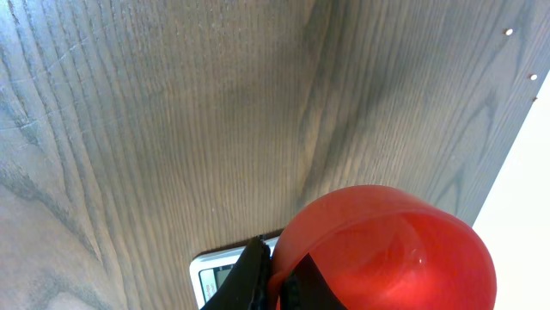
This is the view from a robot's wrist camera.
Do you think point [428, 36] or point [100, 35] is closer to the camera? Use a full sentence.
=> In the depth comparison of point [428, 36] and point [100, 35], the closer one is point [100, 35].
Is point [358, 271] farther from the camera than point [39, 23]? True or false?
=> False.
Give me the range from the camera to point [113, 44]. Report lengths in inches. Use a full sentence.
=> Along the camera's viewing axis, point [113, 44] is 6.3 in out.
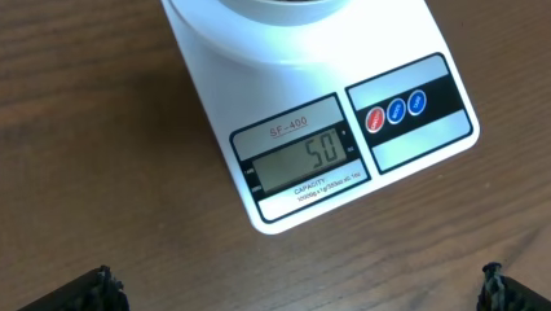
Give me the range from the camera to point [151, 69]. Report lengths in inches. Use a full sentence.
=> Along the camera's viewing axis, point [151, 69] is 10.4 in out.
